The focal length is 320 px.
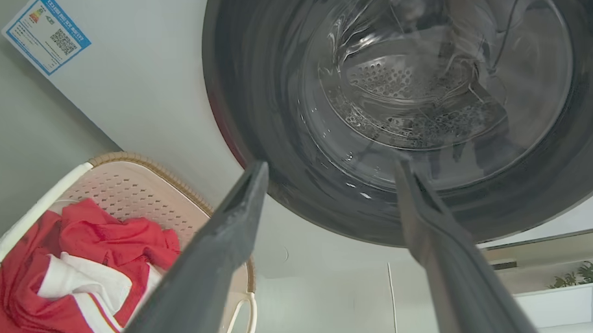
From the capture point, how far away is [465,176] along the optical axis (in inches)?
16.73

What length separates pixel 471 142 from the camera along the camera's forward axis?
398 millimetres

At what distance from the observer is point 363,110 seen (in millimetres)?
411

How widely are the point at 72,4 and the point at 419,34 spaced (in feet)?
1.277

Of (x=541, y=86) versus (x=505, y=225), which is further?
(x=505, y=225)

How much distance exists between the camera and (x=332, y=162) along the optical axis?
0.436m

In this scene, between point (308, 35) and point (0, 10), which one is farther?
point (0, 10)

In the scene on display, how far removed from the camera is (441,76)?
36.3cm

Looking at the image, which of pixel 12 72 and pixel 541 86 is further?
pixel 12 72

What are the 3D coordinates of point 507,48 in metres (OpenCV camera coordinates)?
(0.221, -0.125, 0.308)

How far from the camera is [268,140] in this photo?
40.1 cm

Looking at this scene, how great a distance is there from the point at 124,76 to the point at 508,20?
43.8cm

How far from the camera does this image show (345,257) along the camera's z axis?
1.739 ft

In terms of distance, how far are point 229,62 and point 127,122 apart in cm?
20.0

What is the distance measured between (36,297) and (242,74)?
0.305m

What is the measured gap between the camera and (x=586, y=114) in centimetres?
30.1

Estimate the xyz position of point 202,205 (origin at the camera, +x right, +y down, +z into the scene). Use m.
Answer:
(-0.132, 0.055, 0.465)

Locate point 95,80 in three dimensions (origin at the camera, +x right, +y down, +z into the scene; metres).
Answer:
(-0.255, -0.111, 0.421)

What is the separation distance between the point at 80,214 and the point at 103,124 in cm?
12.9

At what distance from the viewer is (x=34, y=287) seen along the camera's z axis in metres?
0.336

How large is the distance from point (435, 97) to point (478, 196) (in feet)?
0.518
